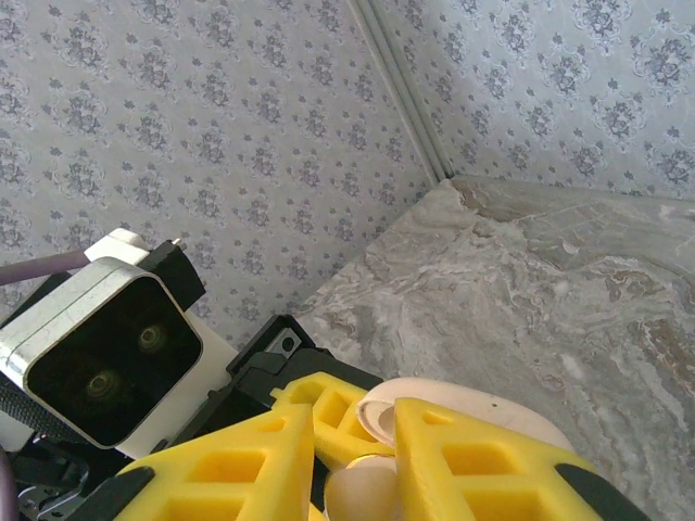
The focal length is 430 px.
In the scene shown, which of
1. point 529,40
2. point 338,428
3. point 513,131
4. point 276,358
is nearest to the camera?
point 338,428

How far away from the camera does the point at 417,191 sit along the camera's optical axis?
861 mm

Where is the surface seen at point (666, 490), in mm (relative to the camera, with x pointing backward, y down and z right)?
(-307, 168, 231)

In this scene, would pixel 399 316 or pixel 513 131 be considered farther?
pixel 513 131

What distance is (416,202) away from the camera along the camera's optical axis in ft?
2.841

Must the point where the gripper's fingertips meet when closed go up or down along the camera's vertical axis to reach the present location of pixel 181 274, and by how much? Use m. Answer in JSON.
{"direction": "up", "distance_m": 0.031}

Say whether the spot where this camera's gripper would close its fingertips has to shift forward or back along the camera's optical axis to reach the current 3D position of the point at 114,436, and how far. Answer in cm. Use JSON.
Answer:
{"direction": "forward", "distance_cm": 3.4}

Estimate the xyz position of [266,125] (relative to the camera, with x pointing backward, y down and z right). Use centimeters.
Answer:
(-68.6, -21.8, -13.5)

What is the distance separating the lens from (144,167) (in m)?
0.617

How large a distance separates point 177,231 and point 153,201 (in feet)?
0.189

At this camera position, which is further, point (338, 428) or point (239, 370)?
point (239, 370)

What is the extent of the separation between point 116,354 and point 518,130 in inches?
25.92

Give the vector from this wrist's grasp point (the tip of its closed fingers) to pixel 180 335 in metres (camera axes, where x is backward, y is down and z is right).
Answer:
(-0.048, -0.010, -0.057)

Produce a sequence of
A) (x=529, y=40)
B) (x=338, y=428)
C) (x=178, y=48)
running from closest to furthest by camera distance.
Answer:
(x=338, y=428) < (x=529, y=40) < (x=178, y=48)

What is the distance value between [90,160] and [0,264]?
0.181 meters

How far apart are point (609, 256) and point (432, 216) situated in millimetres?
312

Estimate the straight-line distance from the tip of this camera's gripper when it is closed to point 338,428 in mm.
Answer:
35

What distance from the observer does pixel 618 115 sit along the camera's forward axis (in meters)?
0.511

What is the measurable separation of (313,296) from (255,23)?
0.443 meters

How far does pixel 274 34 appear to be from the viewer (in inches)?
25.84

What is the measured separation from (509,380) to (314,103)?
0.529m

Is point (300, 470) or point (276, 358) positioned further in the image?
point (276, 358)

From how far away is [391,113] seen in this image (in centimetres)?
78.9

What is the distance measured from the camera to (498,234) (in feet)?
2.037

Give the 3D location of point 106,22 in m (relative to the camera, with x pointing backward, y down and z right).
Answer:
(-0.554, -0.314, -0.321)

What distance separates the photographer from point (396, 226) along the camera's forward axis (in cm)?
78.4

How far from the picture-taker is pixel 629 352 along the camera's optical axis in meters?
0.397
